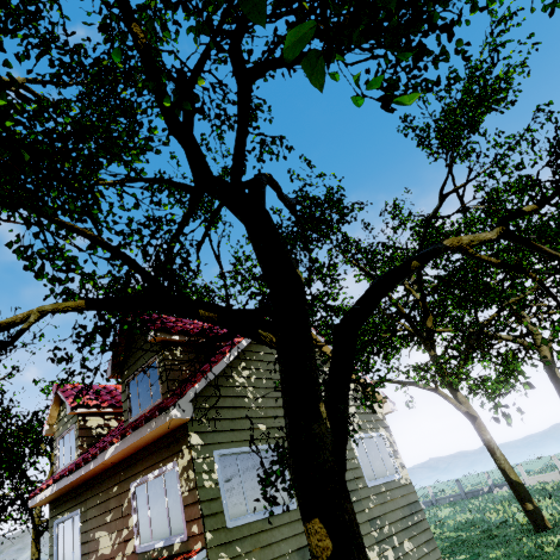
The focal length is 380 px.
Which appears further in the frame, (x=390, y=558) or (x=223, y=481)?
(x=390, y=558)

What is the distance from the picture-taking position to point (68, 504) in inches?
401

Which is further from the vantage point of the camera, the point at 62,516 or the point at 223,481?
the point at 62,516

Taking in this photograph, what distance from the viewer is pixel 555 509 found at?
901 inches

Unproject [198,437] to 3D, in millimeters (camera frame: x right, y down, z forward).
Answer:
(-1651, 3171, 7285)

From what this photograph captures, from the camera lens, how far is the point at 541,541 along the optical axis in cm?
1647

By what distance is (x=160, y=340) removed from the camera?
27.9 feet

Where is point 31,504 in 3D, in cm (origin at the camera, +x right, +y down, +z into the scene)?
(-779, 704, 1088)

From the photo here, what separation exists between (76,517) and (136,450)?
393 cm

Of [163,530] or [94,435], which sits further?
[94,435]

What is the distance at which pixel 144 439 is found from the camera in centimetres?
755

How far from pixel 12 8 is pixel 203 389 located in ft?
23.3

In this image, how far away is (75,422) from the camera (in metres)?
11.0

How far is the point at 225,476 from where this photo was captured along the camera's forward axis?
7302mm

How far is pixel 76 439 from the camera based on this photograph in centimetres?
1068

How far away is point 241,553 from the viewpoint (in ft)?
21.5

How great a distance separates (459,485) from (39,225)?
1878 inches

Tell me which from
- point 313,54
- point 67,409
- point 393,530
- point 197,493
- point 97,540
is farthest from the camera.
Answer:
point 67,409

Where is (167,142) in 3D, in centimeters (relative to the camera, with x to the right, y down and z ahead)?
(-262, -311, 884)

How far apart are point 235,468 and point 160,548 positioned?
2.09 m

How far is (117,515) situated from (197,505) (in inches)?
127

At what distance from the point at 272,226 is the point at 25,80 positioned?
40.1ft

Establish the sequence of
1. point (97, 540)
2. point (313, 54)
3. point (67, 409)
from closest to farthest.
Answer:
point (313, 54) → point (97, 540) → point (67, 409)
